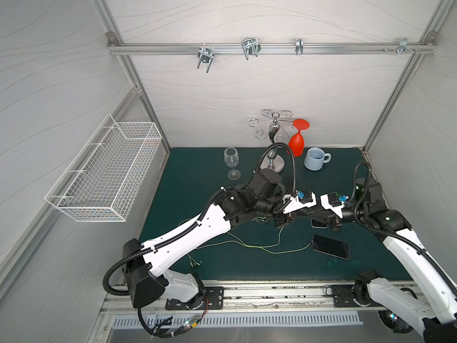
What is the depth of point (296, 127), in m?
0.922
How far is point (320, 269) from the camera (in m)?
0.836
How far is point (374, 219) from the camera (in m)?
0.539
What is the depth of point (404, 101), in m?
0.970
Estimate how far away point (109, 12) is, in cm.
74.3
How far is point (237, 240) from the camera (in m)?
0.881
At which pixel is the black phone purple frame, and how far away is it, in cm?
(322, 243), 87.5 cm
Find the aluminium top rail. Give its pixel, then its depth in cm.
(116, 48), 78.9 cm
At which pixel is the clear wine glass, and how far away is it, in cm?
(231, 155), 99.0 cm
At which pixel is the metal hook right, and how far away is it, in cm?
(403, 45), 78.0 cm
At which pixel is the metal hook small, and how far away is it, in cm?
(299, 48), 79.5 cm
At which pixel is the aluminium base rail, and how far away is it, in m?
(241, 298), 0.764 m
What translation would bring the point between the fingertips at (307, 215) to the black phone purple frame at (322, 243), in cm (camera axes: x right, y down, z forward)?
11.3, 16.9, 23.0
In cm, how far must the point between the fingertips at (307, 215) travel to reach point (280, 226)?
11.0
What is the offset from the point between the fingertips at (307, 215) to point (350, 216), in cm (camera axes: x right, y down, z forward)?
11.6, -0.5, -3.9
